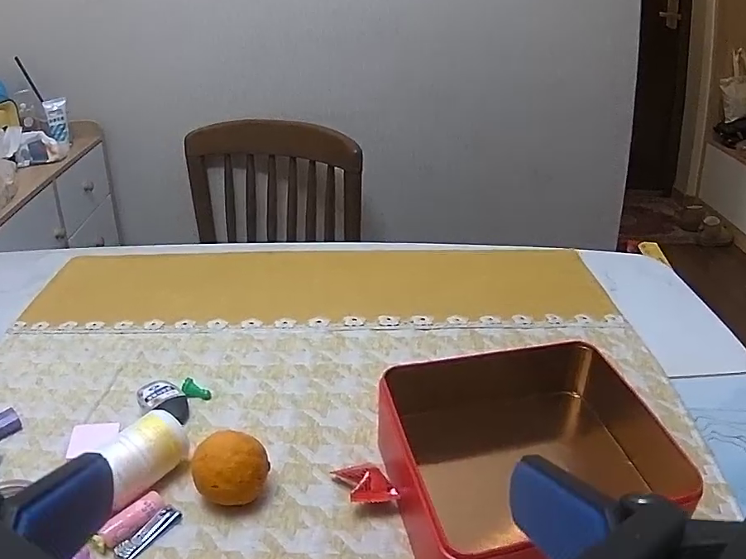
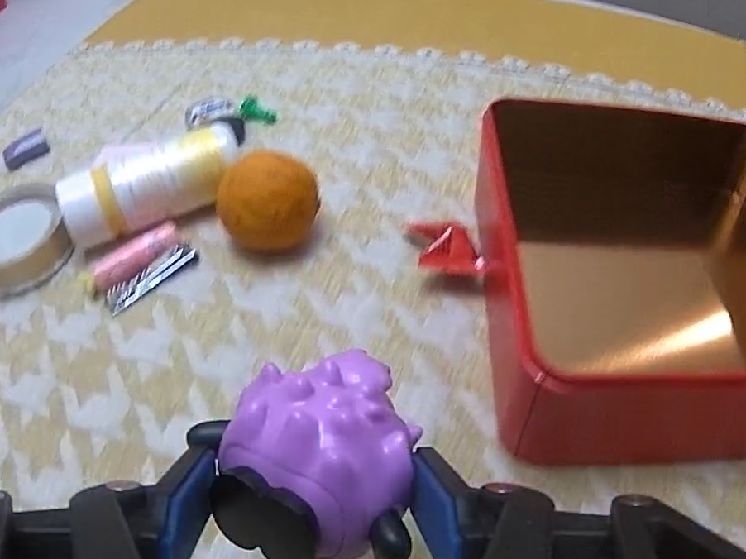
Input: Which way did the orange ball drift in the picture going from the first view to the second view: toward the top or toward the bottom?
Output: toward the top
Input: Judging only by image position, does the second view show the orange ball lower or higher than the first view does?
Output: higher
